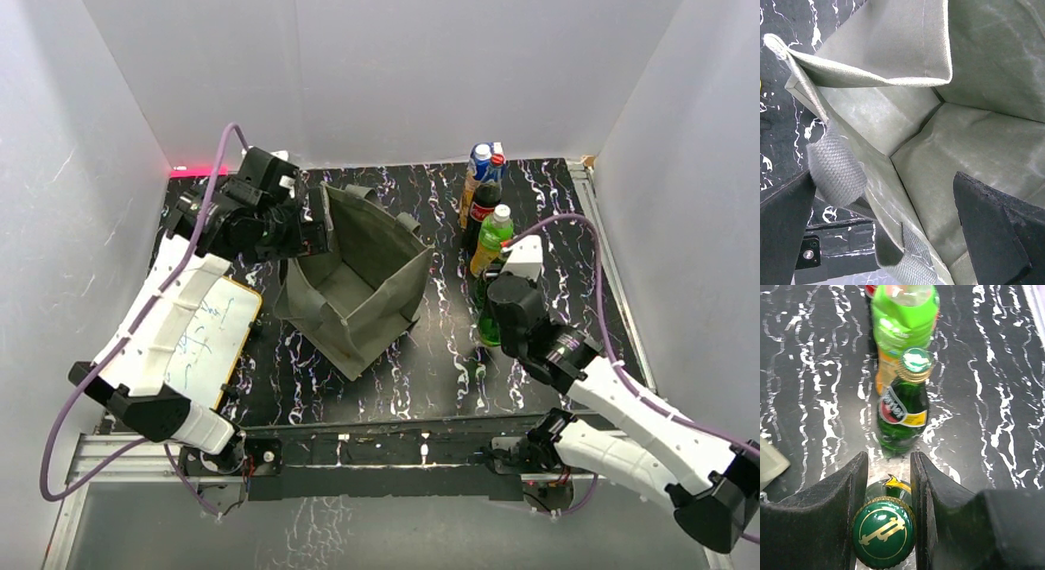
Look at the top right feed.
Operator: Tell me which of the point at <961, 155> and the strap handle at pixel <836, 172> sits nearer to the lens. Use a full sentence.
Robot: From the camera's viewpoint, the closer of the point at <961, 155> and the strap handle at pixel <836, 172> is the strap handle at pixel <836, 172>.
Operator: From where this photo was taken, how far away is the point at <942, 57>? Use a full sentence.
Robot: The point at <942, 57> lies at roughly 14.3 centimetres from the camera.
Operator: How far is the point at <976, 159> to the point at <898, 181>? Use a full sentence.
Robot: The straight-line distance between the point at <976, 159> and the point at <898, 181> is 11.0 centimetres.
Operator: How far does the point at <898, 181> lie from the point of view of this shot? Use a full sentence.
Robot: Relative to the camera, the point at <898, 181> sits at a depth of 33.2 centimetres.
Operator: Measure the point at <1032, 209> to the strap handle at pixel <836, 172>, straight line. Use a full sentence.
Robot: The actual distance between the point at <1032, 209> and the strap handle at pixel <836, 172> is close to 8.2 centimetres.
